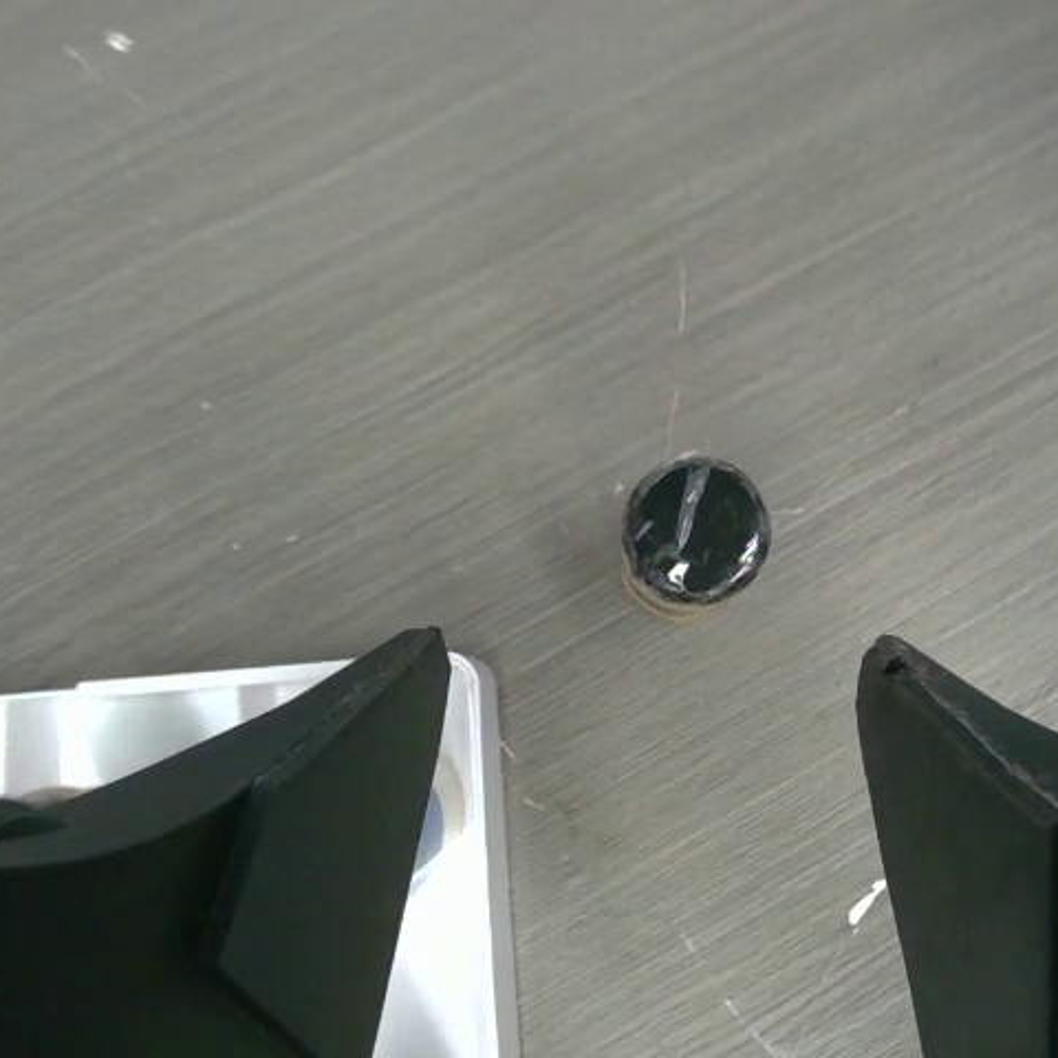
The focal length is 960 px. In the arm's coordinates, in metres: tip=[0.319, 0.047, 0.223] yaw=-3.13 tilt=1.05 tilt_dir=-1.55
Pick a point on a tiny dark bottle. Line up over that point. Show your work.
Tiny dark bottle: pixel (697, 519)
Spot straight below the gripper: (661, 688)
Error right in the picture ~ 0.010 m
Error up in the picture ~ 0.043 m
Picture right, in the arm's axes = (cos(yaw), sin(yaw)) = (cos(-3.13), sin(-3.13)) = (-1.000, -0.012)
Picture up, in the arm's axes = (-sin(yaw), cos(yaw)) = (0.012, -1.000)
Move = error right * picture right + error up * picture up = 0.010 * (-1.000, -0.012) + 0.043 * (0.012, -1.000) = (-0.009, -0.043) m
Goal = tip + move = (0.319, 0.047) + (-0.009, -0.043) = (0.310, 0.004) m
Length of the move = sqrt((-0.009)**2 + (-0.043)**2) = 0.044 m
Lined up before the move (within 0.02 m)? 0.044 >= 0.02, so no
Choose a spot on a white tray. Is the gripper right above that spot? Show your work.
White tray: pixel (16, 743)
Spot straight below the gripper: (661, 688)
Error right in the picture ~ -0.237 m
Error up in the picture ~ -0.021 m
Picture right, in the arm's axes = (cos(yaw), sin(yaw)) = (cos(-3.13), sin(-3.13)) = (-1.000, -0.012)
Picture up, in the arm's axes = (-sin(yaw), cos(yaw)) = (0.012, -1.000)
Move = error right * picture right + error up * picture up = -0.237 * (-1.000, -0.012) + (-0.021) * (0.012, -1.000) = (0.237, 0.024) m
Goal = tip + move = (0.319, 0.047) + (0.237, 0.024) = (0.556, 0.071) m
Length of the move = sqrt(0.237**2 + 0.024**2) = 0.238 m
Lined up (within 0.02 m)? 0.238 >= 0.02, so no
